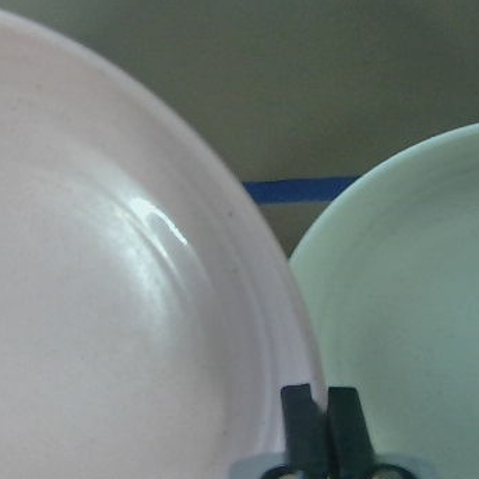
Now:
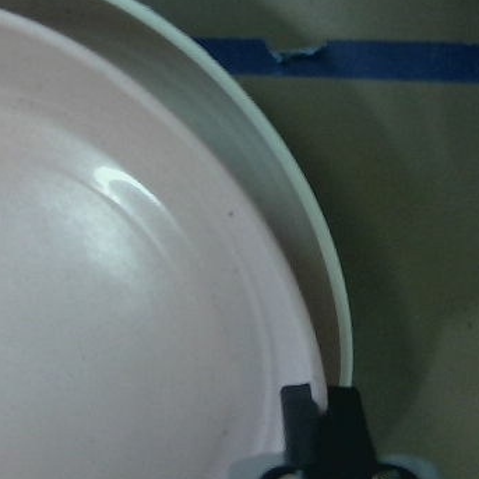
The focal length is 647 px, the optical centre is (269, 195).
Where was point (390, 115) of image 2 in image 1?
out of view
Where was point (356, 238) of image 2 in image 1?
out of view
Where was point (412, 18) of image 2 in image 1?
out of view
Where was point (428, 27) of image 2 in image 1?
out of view
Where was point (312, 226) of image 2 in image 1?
out of view
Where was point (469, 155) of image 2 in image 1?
out of view
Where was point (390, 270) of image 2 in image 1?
out of view
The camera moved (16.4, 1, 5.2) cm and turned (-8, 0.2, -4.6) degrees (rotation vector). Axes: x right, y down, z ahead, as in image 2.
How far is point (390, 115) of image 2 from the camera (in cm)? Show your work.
Match in image 1: out of view, so can't triangulate
Depth: about 16.9 cm
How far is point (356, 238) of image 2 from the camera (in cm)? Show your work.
Match in image 1: out of view, so can't triangulate
Depth: about 18.2 cm
